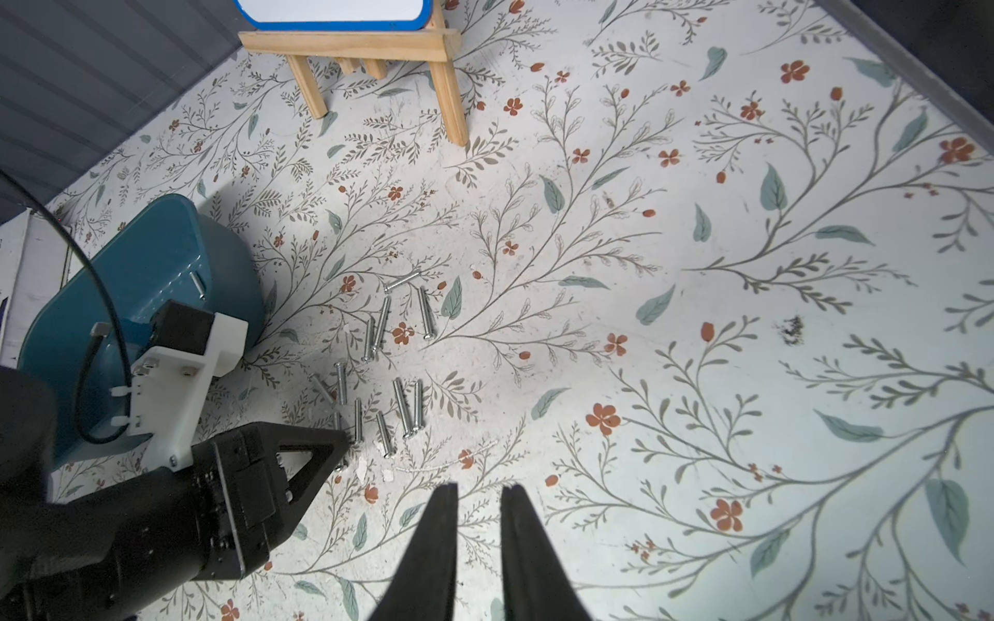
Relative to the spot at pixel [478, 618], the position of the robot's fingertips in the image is higher.
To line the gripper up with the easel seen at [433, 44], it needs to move 1.4 inches to the left.
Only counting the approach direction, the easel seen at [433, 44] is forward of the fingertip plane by 8.6 inches.
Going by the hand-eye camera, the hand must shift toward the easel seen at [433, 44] up.
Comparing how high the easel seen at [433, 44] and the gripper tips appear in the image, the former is higher.
